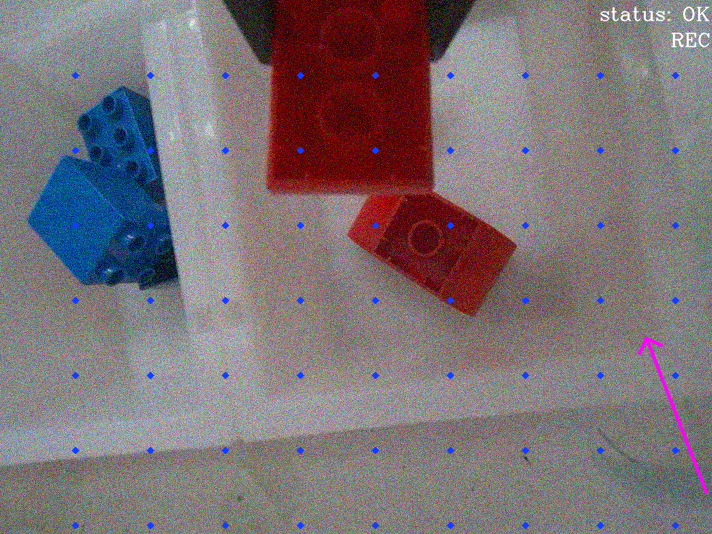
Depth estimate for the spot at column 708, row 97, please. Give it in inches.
Approx. 6.2 in.
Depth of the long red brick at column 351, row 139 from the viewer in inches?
Approx. 3.0 in.
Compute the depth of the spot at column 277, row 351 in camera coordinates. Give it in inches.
Approx. 5.1 in.
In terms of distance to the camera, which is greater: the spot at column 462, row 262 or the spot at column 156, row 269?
The spot at column 156, row 269.
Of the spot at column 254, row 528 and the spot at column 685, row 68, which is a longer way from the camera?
The spot at column 254, row 528.
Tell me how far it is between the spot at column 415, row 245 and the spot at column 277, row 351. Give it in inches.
Approx. 2.6 in.
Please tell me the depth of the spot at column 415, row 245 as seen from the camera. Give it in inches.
Approx. 6.4 in.
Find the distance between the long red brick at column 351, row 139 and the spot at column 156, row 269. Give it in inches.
Approx. 5.7 in.
